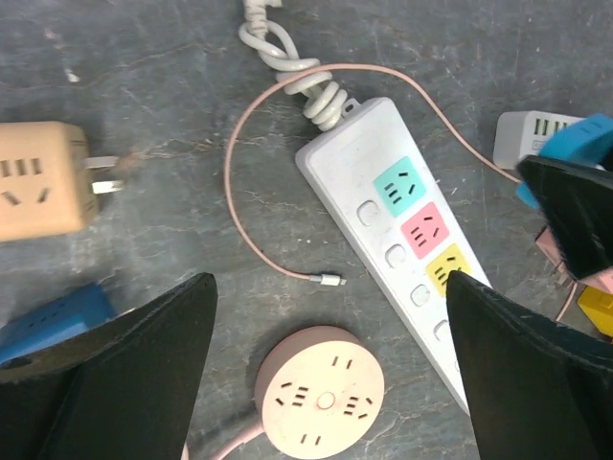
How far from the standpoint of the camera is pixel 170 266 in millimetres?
293

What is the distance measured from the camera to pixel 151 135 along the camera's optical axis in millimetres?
274

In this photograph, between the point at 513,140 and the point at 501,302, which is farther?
the point at 513,140

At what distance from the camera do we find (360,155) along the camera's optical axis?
11.27 inches

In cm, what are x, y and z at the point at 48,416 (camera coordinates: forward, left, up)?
(6.5, 3.9, -2.8)

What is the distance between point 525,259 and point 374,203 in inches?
7.70

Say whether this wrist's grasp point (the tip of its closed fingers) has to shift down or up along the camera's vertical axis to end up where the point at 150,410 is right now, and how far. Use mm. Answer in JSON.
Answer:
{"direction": "down", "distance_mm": 23}

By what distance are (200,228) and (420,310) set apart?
0.593ft

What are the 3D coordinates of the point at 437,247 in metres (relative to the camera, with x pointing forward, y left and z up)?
(0.320, -0.103, -0.014)

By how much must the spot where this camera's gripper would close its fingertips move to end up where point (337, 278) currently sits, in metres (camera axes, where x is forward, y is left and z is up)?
(0.178, -0.017, -0.019)

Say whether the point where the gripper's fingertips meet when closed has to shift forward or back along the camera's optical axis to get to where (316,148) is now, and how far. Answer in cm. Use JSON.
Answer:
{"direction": "forward", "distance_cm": 12.9}

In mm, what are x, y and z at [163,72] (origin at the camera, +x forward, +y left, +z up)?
(269, 91, 100)

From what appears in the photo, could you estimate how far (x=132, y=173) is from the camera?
0.28 metres

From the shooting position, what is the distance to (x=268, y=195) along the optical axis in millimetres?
304

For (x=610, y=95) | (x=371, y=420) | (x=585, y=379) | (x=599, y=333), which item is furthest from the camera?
(x=599, y=333)

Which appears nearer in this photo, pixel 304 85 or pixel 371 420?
pixel 304 85

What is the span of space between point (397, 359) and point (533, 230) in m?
0.18

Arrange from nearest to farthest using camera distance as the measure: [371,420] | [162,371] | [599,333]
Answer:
[162,371], [371,420], [599,333]

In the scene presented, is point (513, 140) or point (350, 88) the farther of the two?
point (513, 140)

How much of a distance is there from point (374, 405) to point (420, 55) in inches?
11.08

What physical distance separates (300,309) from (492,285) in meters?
0.19

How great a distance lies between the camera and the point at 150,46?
26.5cm

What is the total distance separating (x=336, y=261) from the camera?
330mm

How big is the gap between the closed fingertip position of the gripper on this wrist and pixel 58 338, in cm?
16.1

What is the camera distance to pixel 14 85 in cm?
24.9

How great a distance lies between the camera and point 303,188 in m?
0.31

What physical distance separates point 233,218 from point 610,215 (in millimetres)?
230
